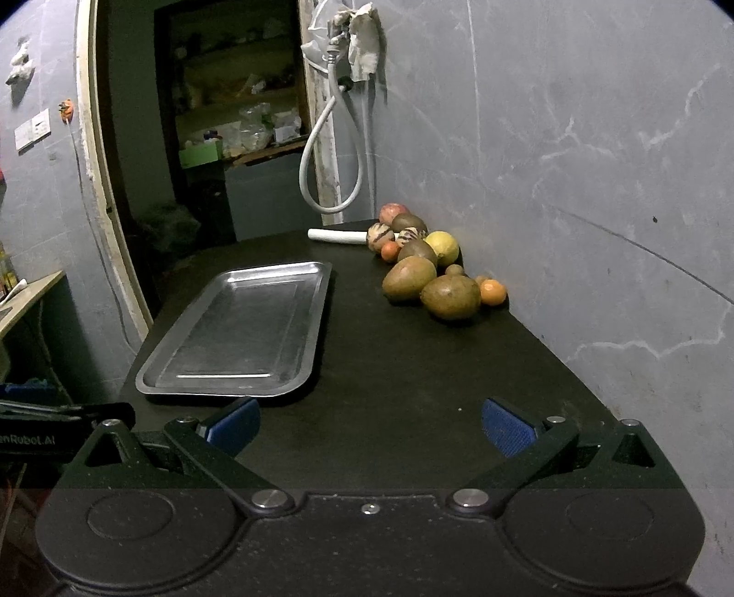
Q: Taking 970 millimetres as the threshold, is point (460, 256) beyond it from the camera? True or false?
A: false
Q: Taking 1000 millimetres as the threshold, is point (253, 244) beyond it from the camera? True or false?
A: false
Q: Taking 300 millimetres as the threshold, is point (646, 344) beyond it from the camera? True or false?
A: false
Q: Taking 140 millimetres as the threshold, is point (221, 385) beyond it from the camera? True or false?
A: true
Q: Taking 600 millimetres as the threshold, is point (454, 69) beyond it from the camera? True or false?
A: false
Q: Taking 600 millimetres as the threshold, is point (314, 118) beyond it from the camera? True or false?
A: true
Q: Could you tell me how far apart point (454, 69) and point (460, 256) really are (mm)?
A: about 281 millimetres
